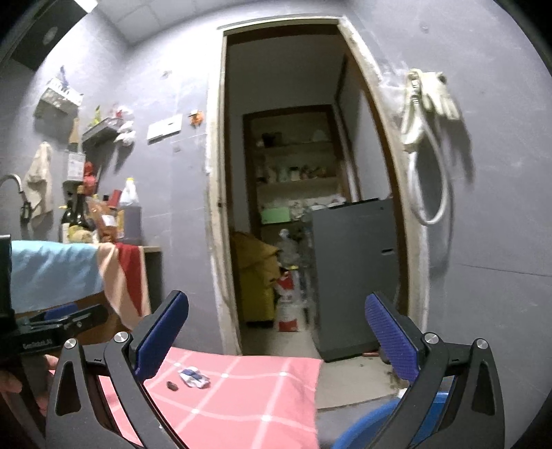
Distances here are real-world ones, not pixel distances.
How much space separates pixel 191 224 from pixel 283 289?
1030mm

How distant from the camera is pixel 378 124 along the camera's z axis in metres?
0.758

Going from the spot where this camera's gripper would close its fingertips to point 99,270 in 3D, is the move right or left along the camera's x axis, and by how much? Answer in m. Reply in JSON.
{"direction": "left", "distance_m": 0.450}

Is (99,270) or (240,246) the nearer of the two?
(99,270)

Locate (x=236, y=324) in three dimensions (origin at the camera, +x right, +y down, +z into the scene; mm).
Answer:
(-138, 347, 717)

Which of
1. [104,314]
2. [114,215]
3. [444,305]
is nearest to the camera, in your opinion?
[104,314]

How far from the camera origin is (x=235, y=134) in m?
2.004

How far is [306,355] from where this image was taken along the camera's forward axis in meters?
1.116

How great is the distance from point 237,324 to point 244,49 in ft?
5.695

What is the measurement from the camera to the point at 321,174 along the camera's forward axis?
6.375ft

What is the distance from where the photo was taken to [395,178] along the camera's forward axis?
0.714 meters

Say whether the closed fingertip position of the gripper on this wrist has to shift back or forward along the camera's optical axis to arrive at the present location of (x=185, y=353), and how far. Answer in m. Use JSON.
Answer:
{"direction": "forward", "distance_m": 0.239}

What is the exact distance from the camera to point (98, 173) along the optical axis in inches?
30.74

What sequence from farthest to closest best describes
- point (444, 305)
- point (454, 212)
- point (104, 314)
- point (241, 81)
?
point (241, 81) → point (444, 305) → point (454, 212) → point (104, 314)

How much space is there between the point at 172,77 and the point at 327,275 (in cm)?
128.1

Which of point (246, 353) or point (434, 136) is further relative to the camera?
point (246, 353)

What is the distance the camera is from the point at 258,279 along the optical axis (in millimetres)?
1606

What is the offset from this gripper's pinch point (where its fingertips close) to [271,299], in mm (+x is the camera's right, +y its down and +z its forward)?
(-17, 508, 1470)

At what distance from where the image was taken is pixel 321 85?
1.637 metres

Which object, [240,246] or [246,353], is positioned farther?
[240,246]

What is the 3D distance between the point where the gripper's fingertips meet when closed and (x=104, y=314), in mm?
168

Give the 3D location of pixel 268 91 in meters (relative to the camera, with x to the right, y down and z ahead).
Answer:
(-0.053, -1.333, 1.734)

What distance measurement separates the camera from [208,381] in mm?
275

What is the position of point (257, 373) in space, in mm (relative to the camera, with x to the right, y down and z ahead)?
(-27, 241, 298)

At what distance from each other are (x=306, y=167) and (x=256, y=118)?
0.768 m

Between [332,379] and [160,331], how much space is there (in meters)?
1.089

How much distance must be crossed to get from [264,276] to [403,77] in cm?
155.4
